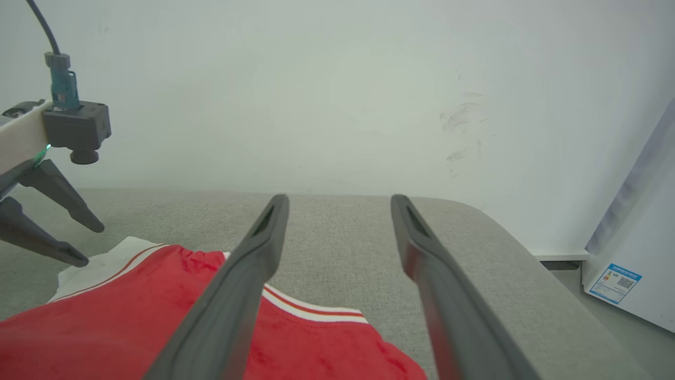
How far does the surface at [173, 20] lie from the point of view of this shot? Report lengths in cm. Leave out the unit.
46.6

Quick one: depth of the surface at [246, 81]? Report lengths in cm. Leave out the unit.
52.0

How far does the camera sit from the surface at [319, 354]? Report lengths in cm. Leave out the unit.
19.2

what depth is the surface at [124, 293] at
Report lengths in cm. Leave out the unit.
21.9

